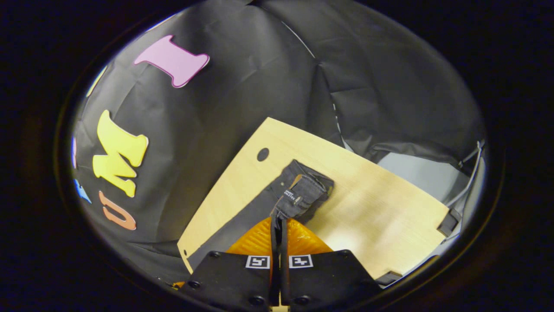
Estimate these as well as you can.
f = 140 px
<question>Checking: how far is the table @ (381, 216) from my camera right now? Tell me briefly.</question>
<answer>In this image, the depth of the table @ (381, 216) is roughly 7.2 inches.</answer>
<question>please estimate depth for the waist @ (303, 195)
Tell me briefly.</question>
<answer>The estimated depth of the waist @ (303, 195) from the camera is 5.7 inches.</answer>
<question>does the spot at (238, 219) sit further than 40 inches away from the lens</question>
<answer>Nope.</answer>
<question>The spot at (331, 170) nearer to the lens than the spot at (228, 226)?</question>
<answer>Yep.</answer>
<question>Compared with the spot at (171, 210), is the spot at (200, 99) farther from the camera?</question>
<answer>Nope.</answer>
<question>Give the depth of the spot at (173, 151) relative to the camera. Tell me briefly.</question>
<answer>From the viewpoint of this photo, the spot at (173, 151) is 15.9 inches away.</answer>
<question>What distance is the spot at (334, 112) from the camera at? Tell me briefly.</question>
<answer>Relative to the camera, the spot at (334, 112) sits at a depth of 31.2 inches.</answer>
<question>If I drew a straight line from the spot at (200, 99) to the table @ (381, 216), how long would it be? Tell me briefly.</question>
<answer>Going straight from the spot at (200, 99) to the table @ (381, 216) covers 24.6 inches.</answer>
